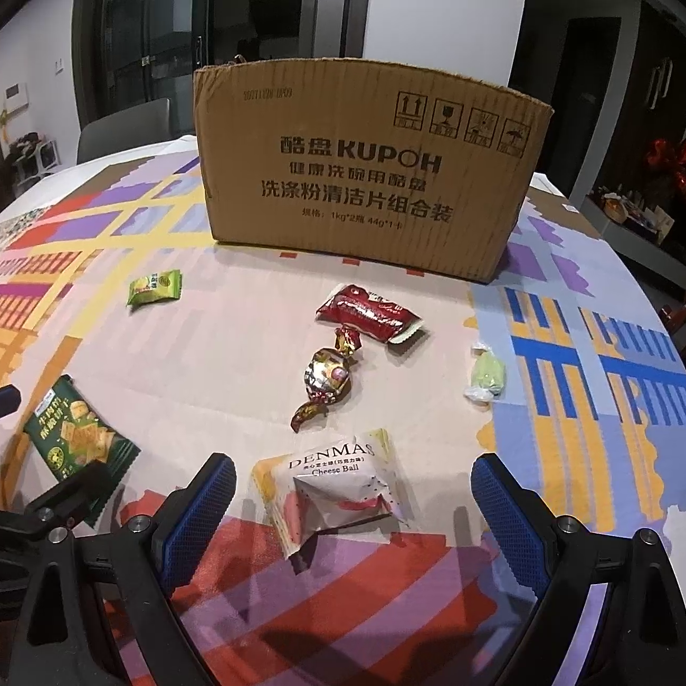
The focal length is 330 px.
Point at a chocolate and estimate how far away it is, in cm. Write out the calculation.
Position in the image: (326, 374)
Edges: (304, 374), (349, 387)
Size in the image = √((349 - 304)² + (387 - 374)²) = 47 px
Real size ≈ 2.3 cm
Depth = focal length · real size / size in the image = 330 · 2.3 / 47 = 16.1 cm
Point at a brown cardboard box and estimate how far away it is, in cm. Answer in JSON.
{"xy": [359, 158], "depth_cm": 17.6}
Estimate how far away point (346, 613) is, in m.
0.107
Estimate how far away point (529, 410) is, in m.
0.174
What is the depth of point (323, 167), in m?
0.184
